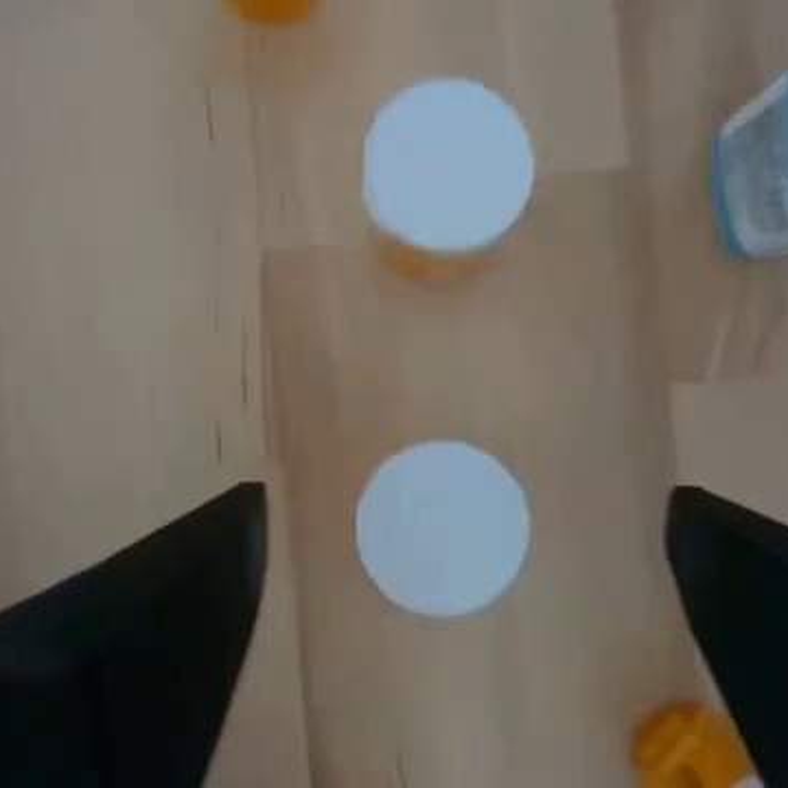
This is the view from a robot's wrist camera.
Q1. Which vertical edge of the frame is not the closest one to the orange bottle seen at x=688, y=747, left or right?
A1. left

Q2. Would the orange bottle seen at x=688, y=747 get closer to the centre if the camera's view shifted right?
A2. yes

